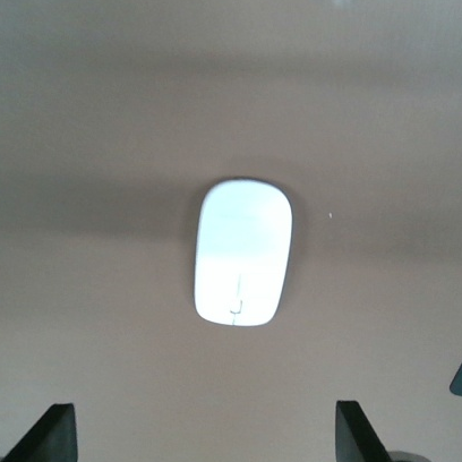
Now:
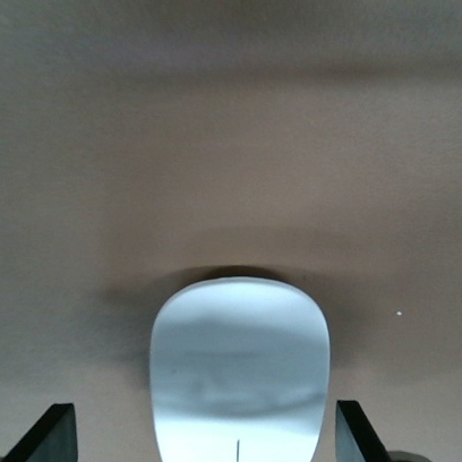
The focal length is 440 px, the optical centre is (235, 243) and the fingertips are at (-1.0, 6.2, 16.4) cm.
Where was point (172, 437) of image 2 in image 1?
[205, 270]
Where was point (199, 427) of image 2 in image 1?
[221, 262]
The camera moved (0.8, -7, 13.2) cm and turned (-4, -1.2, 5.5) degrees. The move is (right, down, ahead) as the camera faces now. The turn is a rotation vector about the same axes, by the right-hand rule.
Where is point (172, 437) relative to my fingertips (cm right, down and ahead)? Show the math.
Same point in image 1: (205, 270)
Lens distortion: small
With the camera's turn undone = (205, 270) rotated by (4, 1.2, -5.5) degrees = (216, 242)
Shift in y = 242 − 437 = -195 px
Pixels from centre = 242 − 243 = -1 px
Depth = (focal length × move down − pixels from centre × move ahead) / shift = (440 × (-7) − (-1) × 13.2) / (-195) = (-3080 − (-13.2)) / (-195) = -3066.8 / (-195) = 15.7 cm
Right of the camera = (x − centre x) × depth / focal length = (172 − 235) × 15.7 / 440 = -2.2 cm
Down from the camera = (y − centre y) × depth / focal length = (437 − 243) × 15.7 / 440 = 6.9 cm
Offset = (right, down, depth) − fingertips = (-2.2, 6.9, 15.7) − (-1.0, 6.2, 16.4) = (-1.2, 0.7, -0.7) cm
Would closing now pinch that exact spot? yes
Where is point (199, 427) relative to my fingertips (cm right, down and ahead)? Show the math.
Same point in image 1: (221, 262)
Lens distortion: small
With the camera's turn undone = (221, 262) rotated by (4, 1.2, -5.5) degrees = (231, 232)
Shift in y = 232 − 427 = -195 px
Pixels from centre = 232 − 243 = -11 px
Depth = (focal length × move down − pixels from centre × move ahead) / shift = (440 × (-7) − (-11) × 13.2) / (-195) = (-3080 − (-145.2)) / (-195) = -2934.8 / (-195) = 15.1 cm
Right of the camera = (x − centre x) × depth / focal length = (199 − 235) × 15.1 / 440 = -1.2 cm
Down from the camera = (y − centre y) × depth / focal length = (427 − 243) × 15.1 / 440 = 6.3 cm
Offset = (right, down, depth) − fingertips = (-1.2, 6.3, 15.1) − (-1.0, 6.2, 16.4) = (-0.2, 0.1, -1.3) cm
Would closing now pinch that exact spot? yes
